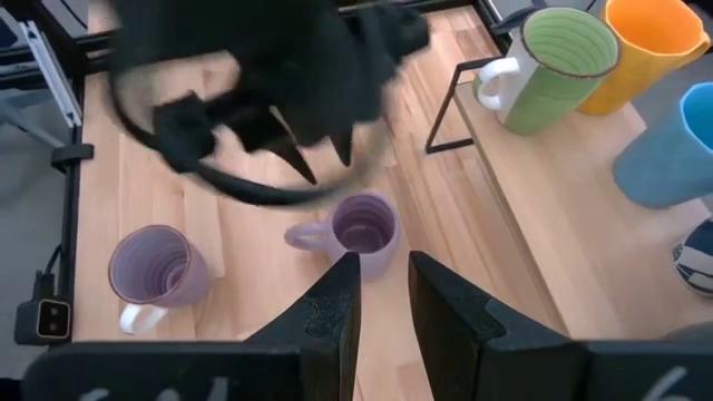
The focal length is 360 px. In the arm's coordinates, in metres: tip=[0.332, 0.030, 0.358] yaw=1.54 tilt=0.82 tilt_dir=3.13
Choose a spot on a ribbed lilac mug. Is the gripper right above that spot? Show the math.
Ribbed lilac mug: at (159, 276)
Spot straight below the gripper: (366, 352)
Offset right in the image ≈ -0.259 m
Offset up in the image ≈ 0.084 m
Image right, in the arm's axes = (cos(yaw), sin(yaw)) = (cos(1.54), sin(1.54)) = (0.031, 1.000)
Image up, in the arm's axes = (-sin(yaw), cos(yaw)) = (-1.000, 0.031)
Move = offset right × image right + offset up × image up = -0.259 × (0.031, 1.000) + 0.084 × (-1.000, 0.031) = (-0.092, -0.256) m
New position = tip + move = (0.332, 0.030) + (-0.092, -0.256) = (0.240, -0.226) m
Distance to move = √((-0.092)² + (-0.256)²) = 0.272 m
Lined up (within 0.02 m)? 0.272 ≥ 0.02, so no
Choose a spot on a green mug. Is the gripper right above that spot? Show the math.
Green mug: at (553, 87)
Spot straight below the gripper: (366, 352)
Offset right in the image ≈ 0.165 m
Offset up in the image ≈ 0.202 m
Image right, in the arm's axes = (cos(yaw), sin(yaw)) = (cos(1.54), sin(1.54)) = (0.031, 1.000)
Image up, in the arm's axes = (-sin(yaw), cos(yaw)) = (-1.000, 0.031)
Move = offset right × image right + offset up × image up = 0.165 × (0.031, 1.000) + 0.202 × (-1.000, 0.031) = (-0.197, 0.171) m
New position = tip + move = (0.332, 0.030) + (-0.197, 0.171) = (0.135, 0.201) m
Distance to move = √((-0.197)² + 0.171²) = 0.261 m
Lined up (within 0.02 m)? 0.261 ≥ 0.02, so no
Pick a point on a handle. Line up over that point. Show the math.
Handle: at (132, 328)
Spot straight below the gripper: (366, 352)
Offset right in the image ≈ -0.249 m
Offset up in the image ≈ 0.016 m
Image right, in the arm's axes = (cos(yaw), sin(yaw)) = (cos(1.54), sin(1.54)) = (0.031, 1.000)
Image up, in the arm's axes = (-sin(yaw), cos(yaw)) = (-1.000, 0.031)
Move = offset right × image right + offset up × image up = -0.249 × (0.031, 1.000) + 0.016 × (-1.000, 0.031) = (-0.024, -0.249) m
New position = tip + move = (0.332, 0.030) + (-0.024, -0.249) = (0.308, -0.219) m
Distance to move = √((-0.024)² + (-0.249)²) = 0.250 m
Lined up before moving (within 0.02 m)? 0.250 ≥ 0.02, so no
